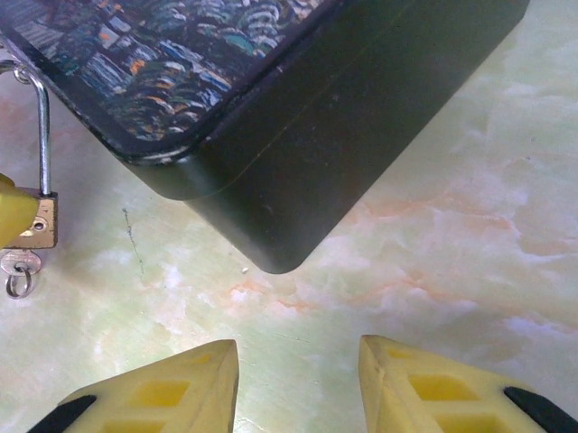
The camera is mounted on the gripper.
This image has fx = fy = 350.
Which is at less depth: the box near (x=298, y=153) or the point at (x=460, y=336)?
the box near (x=298, y=153)
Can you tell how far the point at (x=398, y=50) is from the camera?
around 0.098 m
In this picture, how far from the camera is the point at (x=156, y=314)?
around 0.144 m
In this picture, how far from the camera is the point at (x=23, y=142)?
around 0.214 m
